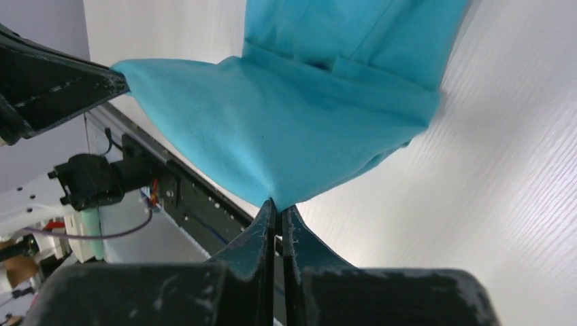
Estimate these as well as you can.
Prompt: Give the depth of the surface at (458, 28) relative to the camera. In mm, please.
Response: Around 209 millimeters.

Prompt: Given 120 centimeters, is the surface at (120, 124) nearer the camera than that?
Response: Yes.

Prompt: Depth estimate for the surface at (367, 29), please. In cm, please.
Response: Around 23.9 centimeters.

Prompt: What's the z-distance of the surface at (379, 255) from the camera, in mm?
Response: Around 308 millimeters.

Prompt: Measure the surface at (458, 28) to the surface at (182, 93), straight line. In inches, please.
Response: Around 7.9 inches.

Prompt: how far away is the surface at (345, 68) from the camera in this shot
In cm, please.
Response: Around 25.7 centimeters.

